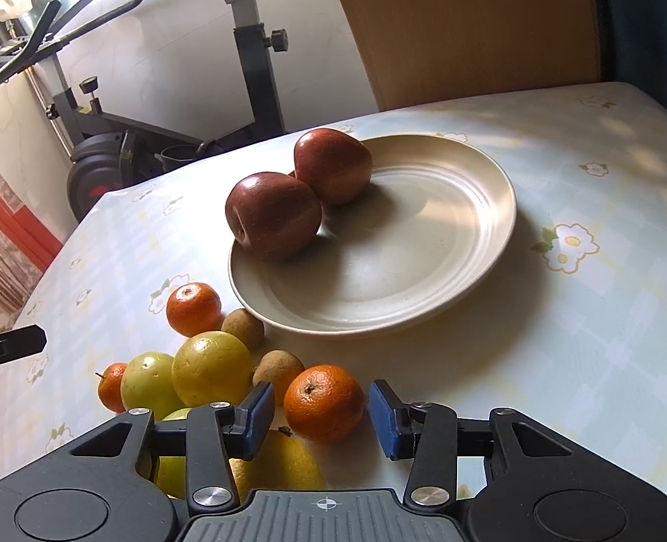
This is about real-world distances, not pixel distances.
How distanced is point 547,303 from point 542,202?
8.9cm

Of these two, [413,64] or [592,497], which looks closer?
[592,497]

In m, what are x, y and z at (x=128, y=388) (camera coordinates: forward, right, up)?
(0.186, -0.120, -0.067)

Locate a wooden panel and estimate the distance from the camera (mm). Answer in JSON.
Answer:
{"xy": [478, 24], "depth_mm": 340}

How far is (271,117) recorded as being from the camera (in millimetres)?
794

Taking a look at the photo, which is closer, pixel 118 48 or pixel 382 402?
pixel 382 402

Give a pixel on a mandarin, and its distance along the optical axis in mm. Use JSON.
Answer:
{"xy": [324, 402], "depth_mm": 154}

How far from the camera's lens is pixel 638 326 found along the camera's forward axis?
14.7cm

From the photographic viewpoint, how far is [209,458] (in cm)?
6.6

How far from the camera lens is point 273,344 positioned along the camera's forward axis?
0.223m

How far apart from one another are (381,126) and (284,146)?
4.79 inches

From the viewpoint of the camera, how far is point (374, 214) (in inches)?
10.61

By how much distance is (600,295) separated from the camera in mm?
169

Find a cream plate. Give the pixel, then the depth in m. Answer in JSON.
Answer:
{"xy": [438, 263], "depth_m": 0.219}

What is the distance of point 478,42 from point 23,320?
2.370ft

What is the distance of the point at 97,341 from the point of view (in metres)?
0.296

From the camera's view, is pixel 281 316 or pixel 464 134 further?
pixel 464 134

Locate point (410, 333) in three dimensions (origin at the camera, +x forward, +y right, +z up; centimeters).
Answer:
(19.7, 4.2, -3.4)

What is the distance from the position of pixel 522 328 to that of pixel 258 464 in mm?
144

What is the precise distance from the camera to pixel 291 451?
133 millimetres
